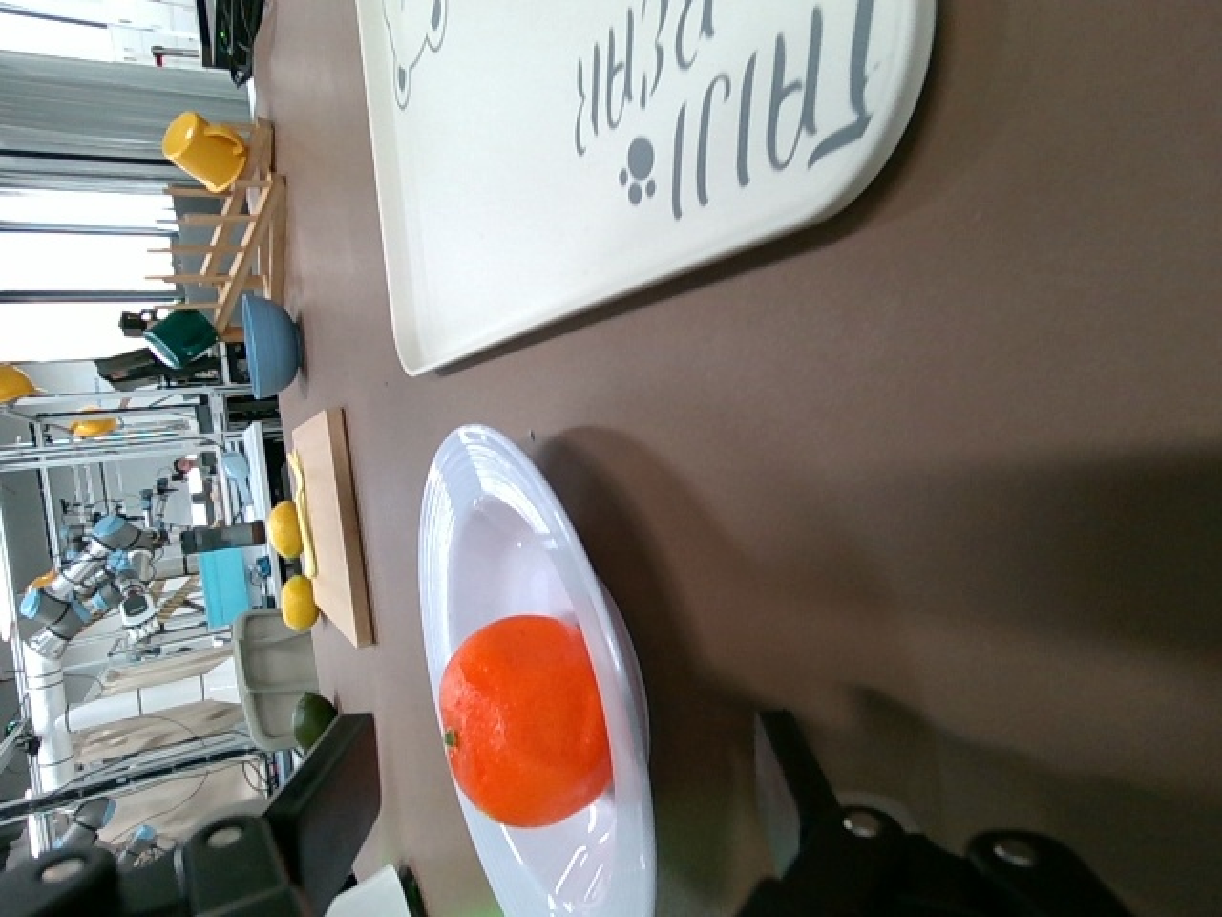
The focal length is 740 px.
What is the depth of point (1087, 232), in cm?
12.0
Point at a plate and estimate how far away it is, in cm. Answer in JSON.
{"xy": [503, 554], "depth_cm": 33.1}
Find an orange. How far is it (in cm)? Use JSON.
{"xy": [527, 749], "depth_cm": 23.8}
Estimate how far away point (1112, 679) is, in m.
0.124
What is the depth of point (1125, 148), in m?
0.113
